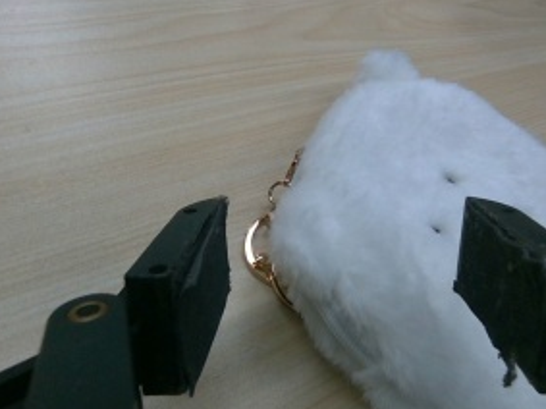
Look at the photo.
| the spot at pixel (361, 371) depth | 0.120 metres |
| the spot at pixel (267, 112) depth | 0.178 metres |
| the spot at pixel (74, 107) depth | 0.157 metres |
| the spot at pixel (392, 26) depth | 0.245 metres |
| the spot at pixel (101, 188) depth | 0.141 metres |
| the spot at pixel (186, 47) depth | 0.190 metres |
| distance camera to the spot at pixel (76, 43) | 0.176 metres |
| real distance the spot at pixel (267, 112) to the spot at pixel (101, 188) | 0.073 metres |
